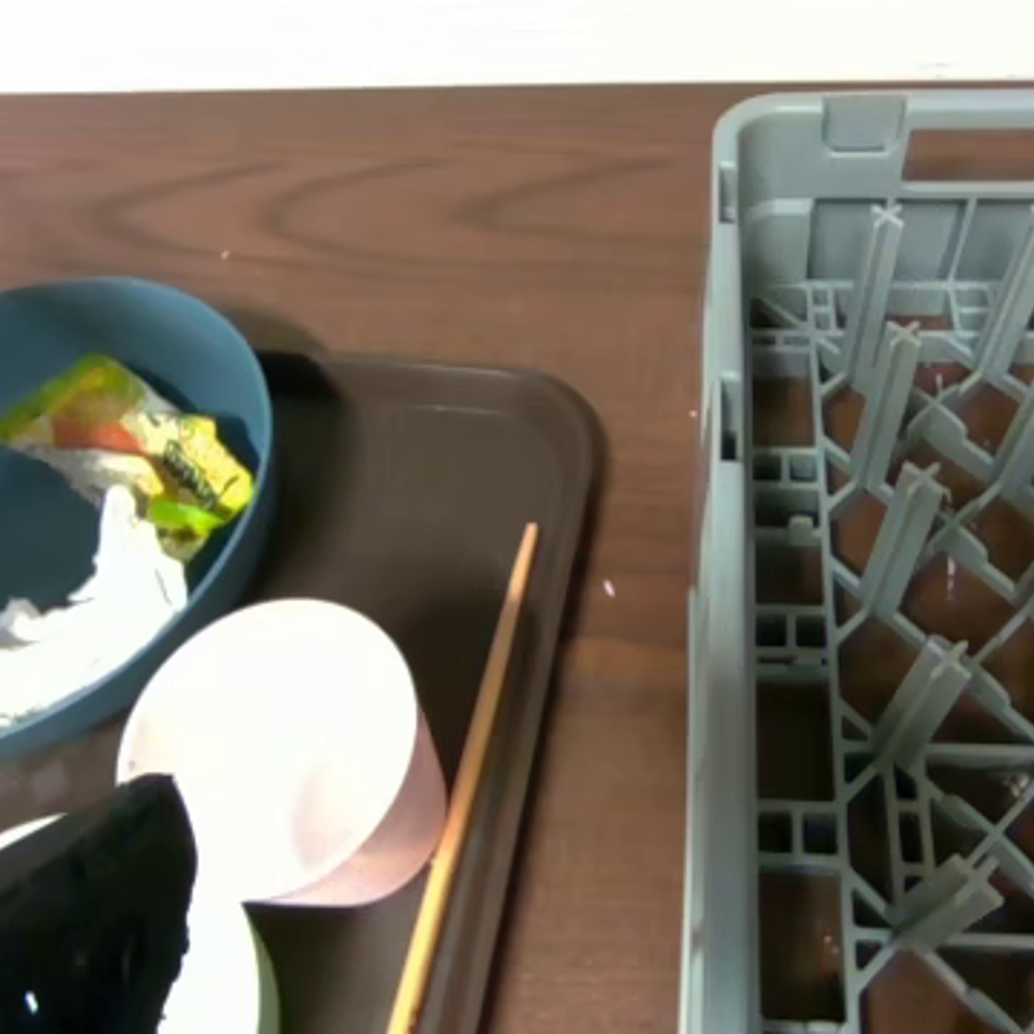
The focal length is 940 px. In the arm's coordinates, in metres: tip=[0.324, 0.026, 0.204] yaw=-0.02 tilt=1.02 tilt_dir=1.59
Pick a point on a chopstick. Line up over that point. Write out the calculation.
Chopstick: at (429, 920)
Where the gripper would land: (682, 1031)
Offset right in the picture ≈ -0.077 m
Offset up in the picture ≈ 0.030 m
Picture right, in the arm's axes = (cos(yaw), sin(yaw)) = (cos(-0.02), sin(-0.02)) = (1.000, -0.020)
Picture up, in the arm's axes = (-sin(yaw), cos(yaw)) = (0.020, 1.000)
Move = offset right * picture right + offset up * picture up = -0.077 * (1.000, -0.020) + 0.030 * (0.020, 1.000) = (-0.076, 0.032) m
Goal = tip + move = (0.324, 0.026) + (-0.076, 0.032) = (0.248, 0.058) m
Distance to move = sqrt((-0.076)^2 + 0.032^2) = 0.082 m
Lined up to begin with (within 0.02 m)? 0.082 >= 0.02, so no
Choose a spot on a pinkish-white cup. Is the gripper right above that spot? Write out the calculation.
Pinkish-white cup: at (277, 719)
Where the gripper would land: (682, 1031)
Offset right in the picture ≈ -0.099 m
Offset up in the picture ≈ 0.064 m
Picture right, in the arm's axes = (cos(yaw), sin(yaw)) = (cos(-0.02), sin(-0.02)) = (1.000, -0.020)
Picture up, in the arm's axes = (-sin(yaw), cos(yaw)) = (0.020, 1.000)
Move = offset right * picture right + offset up * picture up = -0.099 * (1.000, -0.020) + 0.064 * (0.020, 1.000) = (-0.098, 0.066) m
Goal = tip + move = (0.324, 0.026) + (-0.098, 0.066) = (0.226, 0.092) m
Distance to move = sqrt((-0.098)^2 + 0.066^2) = 0.118 m
Lined up (within 0.02 m)? 0.118 >= 0.02, so no
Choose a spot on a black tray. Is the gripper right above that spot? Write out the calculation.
Black tray: at (438, 455)
Where the gripper would land: (682, 1031)
Offset right in the picture ≈ -0.094 m
Offset up in the picture ≈ 0.207 m
Picture right, in the arm's axes = (cos(yaw), sin(yaw)) = (cos(-0.02), sin(-0.02)) = (1.000, -0.020)
Picture up, in the arm's axes = (-sin(yaw), cos(yaw)) = (0.020, 1.000)
Move = offset right * picture right + offset up * picture up = -0.094 * (1.000, -0.020) + 0.207 * (0.020, 1.000) = (-0.090, 0.209) m
Goal = tip + move = (0.324, 0.026) + (-0.090, 0.209) = (0.234, 0.235) m
Distance to move = sqrt((-0.090)^2 + 0.209^2) = 0.228 m
Lined up (within 0.02 m)? 0.228 >= 0.02, so no
